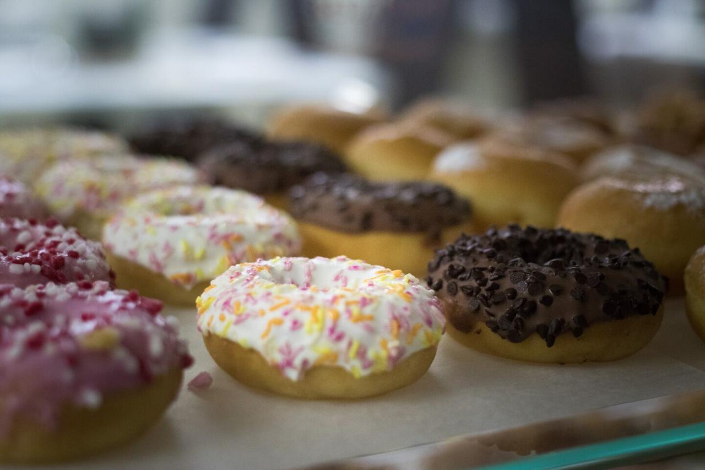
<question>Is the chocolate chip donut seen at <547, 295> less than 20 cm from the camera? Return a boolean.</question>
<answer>false</answer>
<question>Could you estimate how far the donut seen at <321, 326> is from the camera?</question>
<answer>38.2 cm</answer>
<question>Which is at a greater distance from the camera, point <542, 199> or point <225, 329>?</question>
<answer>point <542, 199></answer>
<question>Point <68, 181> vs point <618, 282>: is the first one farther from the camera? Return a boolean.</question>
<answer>true</answer>
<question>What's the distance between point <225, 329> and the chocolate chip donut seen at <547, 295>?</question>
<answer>11.6 cm</answer>
